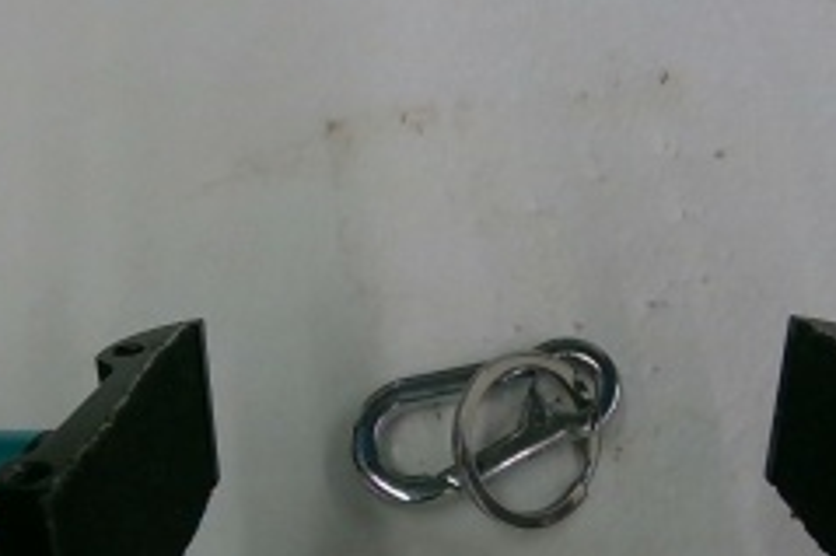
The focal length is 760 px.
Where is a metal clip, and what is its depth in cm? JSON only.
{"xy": [564, 361], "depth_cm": 13.5}
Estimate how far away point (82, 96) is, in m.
0.162
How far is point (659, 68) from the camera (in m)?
0.159
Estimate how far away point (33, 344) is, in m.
0.147
